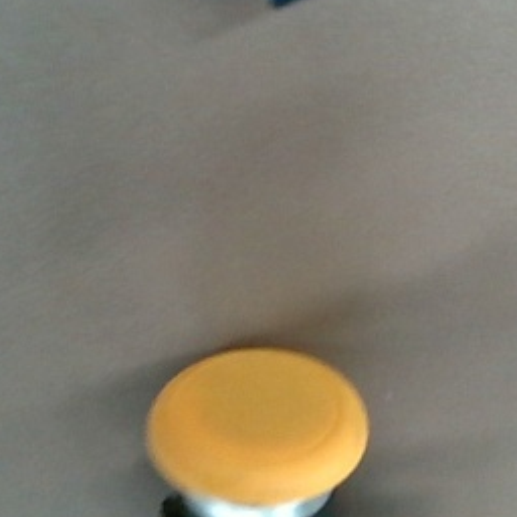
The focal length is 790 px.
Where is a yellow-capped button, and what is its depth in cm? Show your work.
Position in the image: (261, 427)
Endpoints: (148, 428), (366, 428)
Apparent size = 366 − 148 = 218 px
Actual size ≈ 3.9 cm
Depth = focal length × actual size / apparent size = 790 × 3.9 / 218 = 14.1 cm
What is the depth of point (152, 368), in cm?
15.9
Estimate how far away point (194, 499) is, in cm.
13.7
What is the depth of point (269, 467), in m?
0.133
